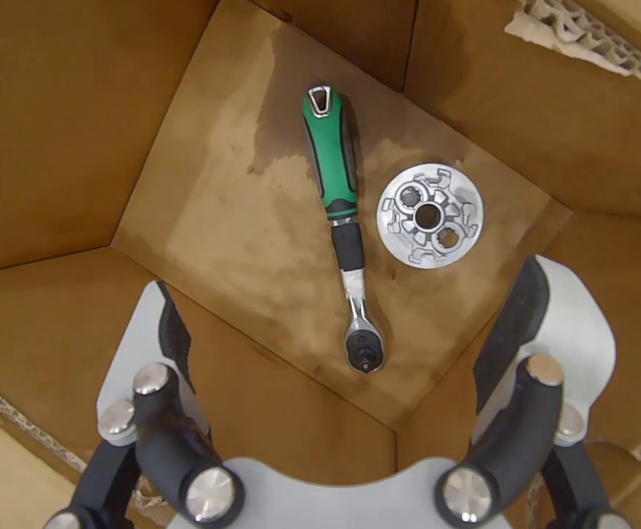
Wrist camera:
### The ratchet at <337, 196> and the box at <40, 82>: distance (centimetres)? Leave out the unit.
16.6

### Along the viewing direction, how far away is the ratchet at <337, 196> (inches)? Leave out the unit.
9.0

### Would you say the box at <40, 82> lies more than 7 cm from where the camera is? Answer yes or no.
yes

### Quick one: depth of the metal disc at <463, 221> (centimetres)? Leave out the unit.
18.0

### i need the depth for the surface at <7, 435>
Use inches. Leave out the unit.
6.0

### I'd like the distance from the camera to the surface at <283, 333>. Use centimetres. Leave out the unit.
28.3

